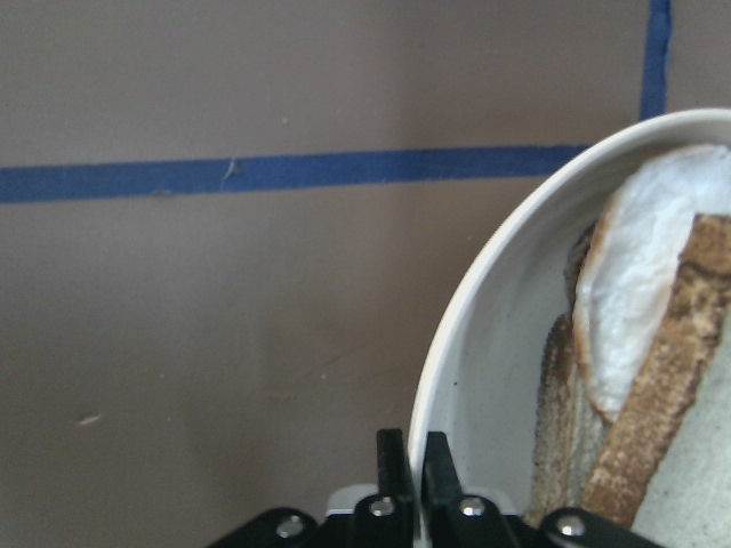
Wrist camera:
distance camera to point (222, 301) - 18.2 centimeters.
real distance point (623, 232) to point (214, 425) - 15.4 centimeters.
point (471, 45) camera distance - 18.0 centimeters.
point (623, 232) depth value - 16.7 centimeters.
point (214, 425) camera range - 19.0 centimeters.
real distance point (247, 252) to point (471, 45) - 10.4 centimeters.
